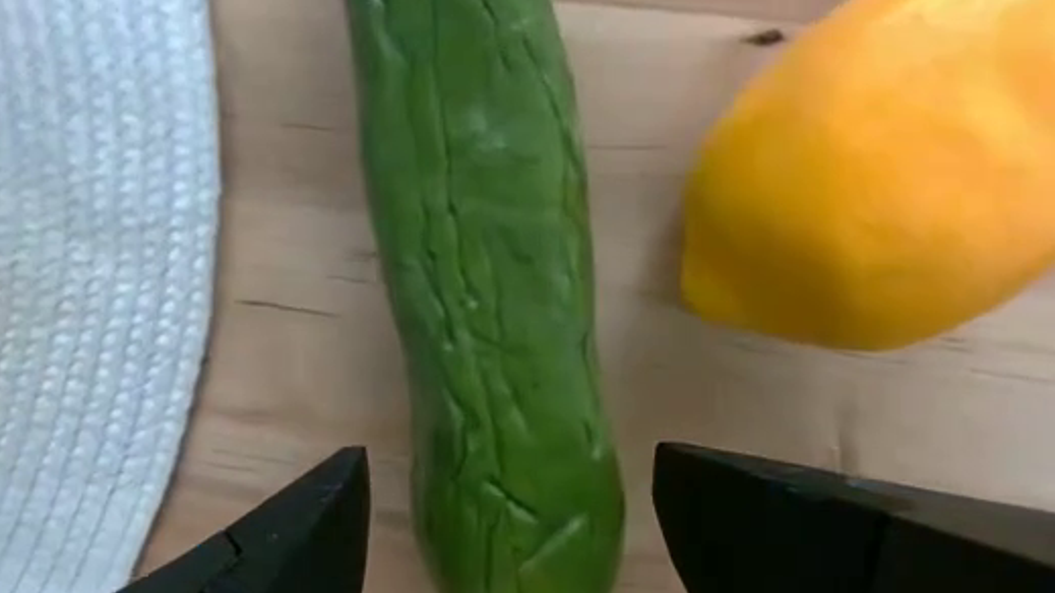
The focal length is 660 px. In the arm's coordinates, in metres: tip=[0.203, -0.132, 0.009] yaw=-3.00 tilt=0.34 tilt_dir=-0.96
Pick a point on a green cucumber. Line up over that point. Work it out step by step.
Green cucumber: at (490, 297)
Spot straight below the gripper: (517, 471)
Offset right in the picture ≈ -0.003 m
Offset up in the picture ≈ 0.028 m
Picture right, in the arm's axes = (cos(yaw), sin(yaw)) = (cos(-3.00), sin(-3.00)) = (-0.990, -0.141)
Picture up, in the arm's axes = (-sin(yaw), cos(yaw)) = (0.141, -0.990)
Move = offset right × picture right + offset up × picture up = -0.003 × (-0.990, -0.141) + 0.028 × (0.141, -0.990) = (0.007, -0.027) m
New position = tip + move = (0.203, -0.132) + (0.007, -0.027) = (0.210, -0.159) m
Distance to move = √(0.007² + (-0.027)²) = 0.028 m
Already lined up (within 0.02 m)? 0.028 ≥ 0.02, so no
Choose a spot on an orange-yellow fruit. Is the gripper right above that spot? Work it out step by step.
Orange-yellow fruit: at (899, 165)
Spot straight below the gripper: (517, 471)
Offset right in the picture ≈ 0.049 m
Offset up in the picture ≈ 0.044 m
Picture right, in the arm's axes = (cos(yaw), sin(yaw)) = (cos(-3.00), sin(-3.00)) = (-0.990, -0.141)
Picture up, in the arm's axes = (-sin(yaw), cos(yaw)) = (0.141, -0.990)
Move = offset right × picture right + offset up × picture up = 0.049 × (-0.990, -0.141) + 0.044 × (0.141, -0.990) = (-0.042, -0.050) m
New position = tip + move = (0.203, -0.132) + (-0.042, -0.050) = (0.161, -0.182) m
Distance to move = √((-0.042)² + (-0.050)²) = 0.065 m
Lined up (within 0.02 m)? 0.065 ≥ 0.02, so no
